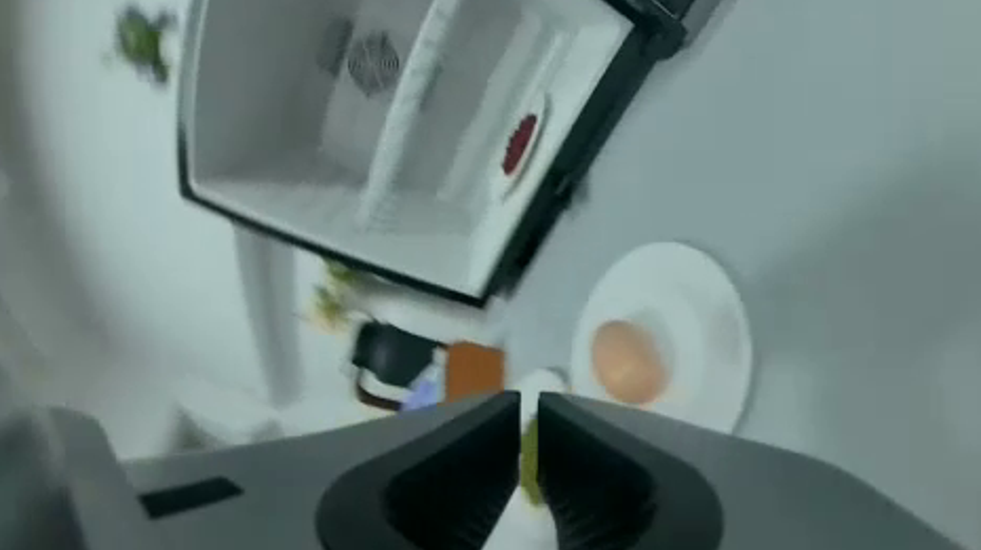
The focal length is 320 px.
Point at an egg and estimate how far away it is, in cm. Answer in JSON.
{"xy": [629, 369], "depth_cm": 16.8}
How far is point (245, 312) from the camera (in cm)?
101.9
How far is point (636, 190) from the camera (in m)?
0.273
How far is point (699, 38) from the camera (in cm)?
24.5
